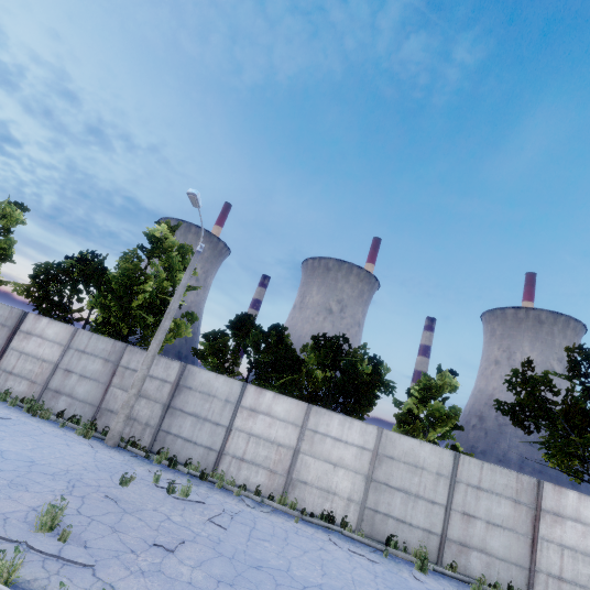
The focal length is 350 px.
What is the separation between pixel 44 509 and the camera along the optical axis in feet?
24.9

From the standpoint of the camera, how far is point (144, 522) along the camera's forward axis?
8.45m

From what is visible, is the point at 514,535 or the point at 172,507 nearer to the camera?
the point at 172,507

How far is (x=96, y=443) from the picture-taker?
13343 mm

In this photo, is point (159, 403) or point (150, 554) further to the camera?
point (159, 403)

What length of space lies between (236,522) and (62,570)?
17.4 feet

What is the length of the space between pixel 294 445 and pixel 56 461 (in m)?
7.84

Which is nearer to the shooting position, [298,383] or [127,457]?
[127,457]

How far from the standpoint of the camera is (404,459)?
1337 cm

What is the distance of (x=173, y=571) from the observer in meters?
6.81

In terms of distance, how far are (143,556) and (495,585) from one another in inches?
458

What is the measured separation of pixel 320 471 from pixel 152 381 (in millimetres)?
8008

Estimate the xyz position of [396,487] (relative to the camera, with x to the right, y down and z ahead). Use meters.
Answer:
(3.81, 7.15, 13.14)

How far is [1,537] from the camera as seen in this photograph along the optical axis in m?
6.12

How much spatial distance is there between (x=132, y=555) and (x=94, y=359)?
450 inches

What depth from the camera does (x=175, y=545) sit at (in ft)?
25.4

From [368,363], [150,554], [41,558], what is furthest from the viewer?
[368,363]

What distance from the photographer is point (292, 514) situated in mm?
12582

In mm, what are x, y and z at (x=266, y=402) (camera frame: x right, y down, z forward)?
(-1133, 4499, 14840)

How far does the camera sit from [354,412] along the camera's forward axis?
18.6 metres

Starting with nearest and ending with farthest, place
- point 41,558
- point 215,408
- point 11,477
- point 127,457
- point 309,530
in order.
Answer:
point 41,558
point 11,477
point 309,530
point 127,457
point 215,408

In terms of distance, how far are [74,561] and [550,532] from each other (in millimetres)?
14460

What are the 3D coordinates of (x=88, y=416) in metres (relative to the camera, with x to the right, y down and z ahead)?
(-8.82, 5.25, 15.58)
